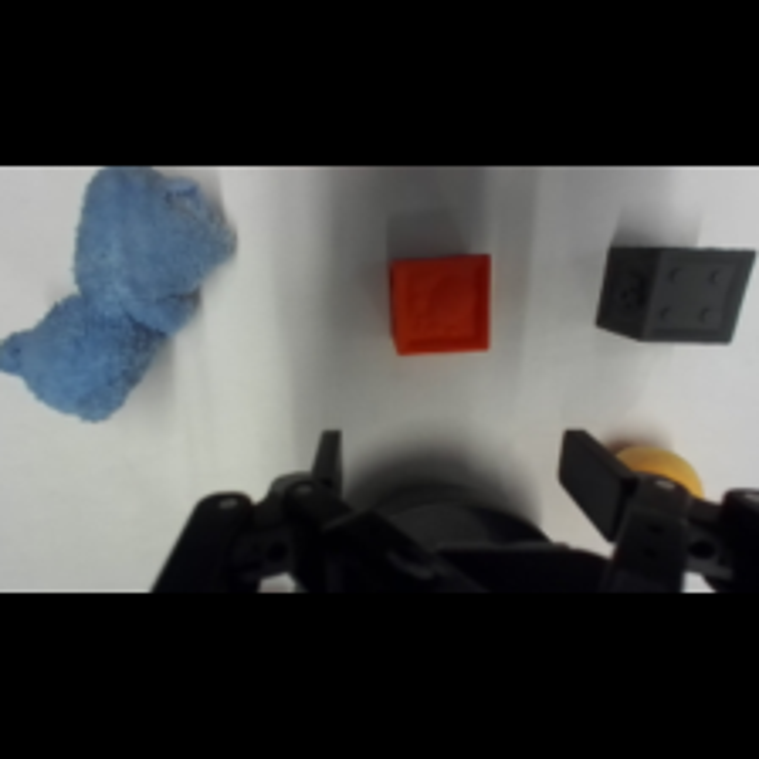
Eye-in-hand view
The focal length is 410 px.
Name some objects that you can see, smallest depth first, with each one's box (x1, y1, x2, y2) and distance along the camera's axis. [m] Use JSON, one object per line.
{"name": "blue cloth", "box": [0, 166, 234, 420], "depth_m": 0.227}
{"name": "red cube", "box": [390, 254, 491, 356], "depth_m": 0.241}
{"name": "dark gray block", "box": [596, 247, 756, 342], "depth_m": 0.243}
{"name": "yellow ball", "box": [617, 447, 705, 498], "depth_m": 0.285}

